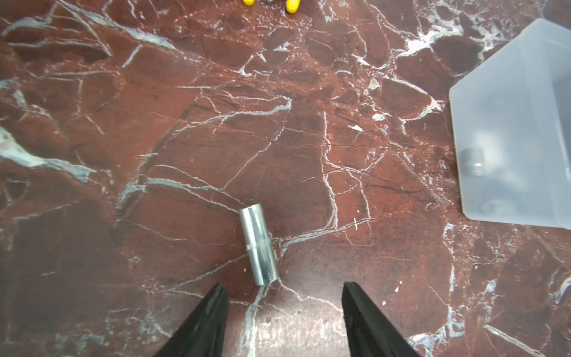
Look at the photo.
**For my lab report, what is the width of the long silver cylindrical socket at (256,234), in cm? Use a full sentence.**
The real width of the long silver cylindrical socket at (256,234) is roughly 1.6 cm.

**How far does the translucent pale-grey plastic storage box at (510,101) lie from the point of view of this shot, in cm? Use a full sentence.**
The translucent pale-grey plastic storage box at (510,101) appears at a camera distance of 16.0 cm.

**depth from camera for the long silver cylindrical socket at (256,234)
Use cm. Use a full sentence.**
The distance between the lens and the long silver cylindrical socket at (256,234) is 13.1 cm.

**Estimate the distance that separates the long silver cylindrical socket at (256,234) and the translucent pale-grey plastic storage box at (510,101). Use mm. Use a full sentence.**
The 3D distance between the long silver cylindrical socket at (256,234) and the translucent pale-grey plastic storage box at (510,101) comes to 222 mm.

